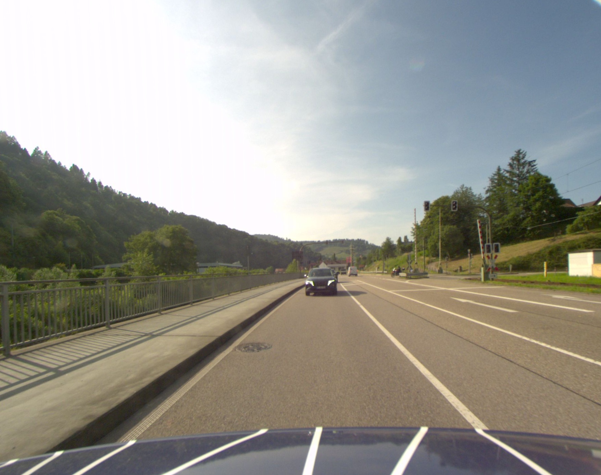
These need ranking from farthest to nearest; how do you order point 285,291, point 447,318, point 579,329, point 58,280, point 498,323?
1. point 58,280
2. point 285,291
3. point 447,318
4. point 498,323
5. point 579,329

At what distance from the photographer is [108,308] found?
7738 mm

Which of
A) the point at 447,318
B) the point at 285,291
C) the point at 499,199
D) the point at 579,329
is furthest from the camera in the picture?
the point at 499,199

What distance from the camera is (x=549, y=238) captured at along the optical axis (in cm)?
5855

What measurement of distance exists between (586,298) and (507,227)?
2532 inches

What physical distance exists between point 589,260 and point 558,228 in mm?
48585

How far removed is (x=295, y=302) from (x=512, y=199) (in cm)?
6961

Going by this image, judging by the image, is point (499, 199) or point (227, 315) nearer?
point (227, 315)

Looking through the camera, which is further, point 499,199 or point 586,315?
point 499,199

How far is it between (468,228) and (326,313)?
7534cm

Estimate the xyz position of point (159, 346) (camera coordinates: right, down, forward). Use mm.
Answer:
(-2849, 2215, 6261)

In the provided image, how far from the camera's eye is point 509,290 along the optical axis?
17.1 metres

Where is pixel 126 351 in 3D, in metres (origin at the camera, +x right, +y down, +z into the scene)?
(-3.32, 2.19, 5.97)

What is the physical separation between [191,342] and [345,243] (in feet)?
175

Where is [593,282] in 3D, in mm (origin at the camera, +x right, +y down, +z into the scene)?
(21290, 3212, 21128)

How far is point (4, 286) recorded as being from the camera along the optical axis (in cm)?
4592

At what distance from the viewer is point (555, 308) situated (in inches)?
402

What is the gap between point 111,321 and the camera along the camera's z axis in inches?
306

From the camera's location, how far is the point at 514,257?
51.1 m

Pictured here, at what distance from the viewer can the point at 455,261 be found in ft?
228

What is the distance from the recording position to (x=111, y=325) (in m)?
7.74

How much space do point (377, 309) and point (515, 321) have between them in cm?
480

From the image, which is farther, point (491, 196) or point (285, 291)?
point (491, 196)
